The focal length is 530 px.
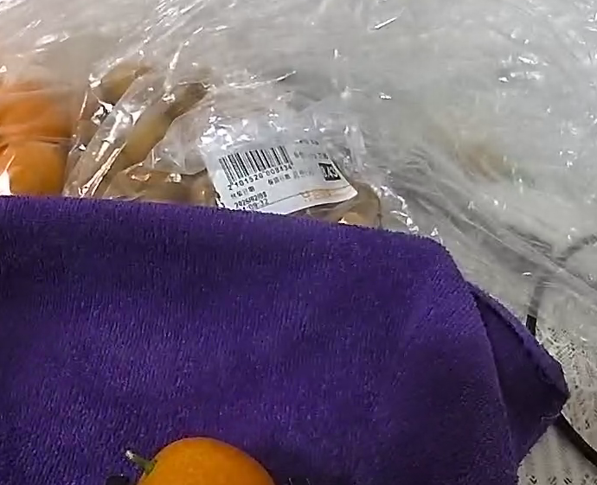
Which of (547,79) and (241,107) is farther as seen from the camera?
(547,79)

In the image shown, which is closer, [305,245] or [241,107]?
[305,245]

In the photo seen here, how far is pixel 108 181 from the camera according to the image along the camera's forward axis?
0.171 meters

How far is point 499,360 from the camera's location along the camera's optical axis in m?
0.151

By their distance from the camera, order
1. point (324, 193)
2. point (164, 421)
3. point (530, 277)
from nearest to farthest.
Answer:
point (164, 421)
point (324, 193)
point (530, 277)

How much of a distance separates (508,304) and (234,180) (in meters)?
0.109

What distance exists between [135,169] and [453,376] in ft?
0.383

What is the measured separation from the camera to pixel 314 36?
198 millimetres

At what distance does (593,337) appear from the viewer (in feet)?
0.627

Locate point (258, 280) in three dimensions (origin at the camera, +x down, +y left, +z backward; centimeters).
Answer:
(1.1, 1.1, -15.2)

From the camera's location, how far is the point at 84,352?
143 mm

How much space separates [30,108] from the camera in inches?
7.91

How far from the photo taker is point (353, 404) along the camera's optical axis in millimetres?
143

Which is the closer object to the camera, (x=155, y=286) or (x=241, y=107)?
(x=155, y=286)

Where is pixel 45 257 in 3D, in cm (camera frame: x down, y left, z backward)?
(0.2, 7.5, -14.8)

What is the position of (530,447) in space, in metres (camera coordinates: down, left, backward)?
(0.061, -0.078, -0.152)

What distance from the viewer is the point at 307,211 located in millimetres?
175

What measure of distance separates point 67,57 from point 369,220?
14.8 centimetres

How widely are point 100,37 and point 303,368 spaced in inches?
6.50

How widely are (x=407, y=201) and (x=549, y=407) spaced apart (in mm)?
82

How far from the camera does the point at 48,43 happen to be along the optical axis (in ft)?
0.684

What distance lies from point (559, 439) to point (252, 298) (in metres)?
0.115

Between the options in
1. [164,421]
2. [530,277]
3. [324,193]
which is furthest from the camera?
[530,277]
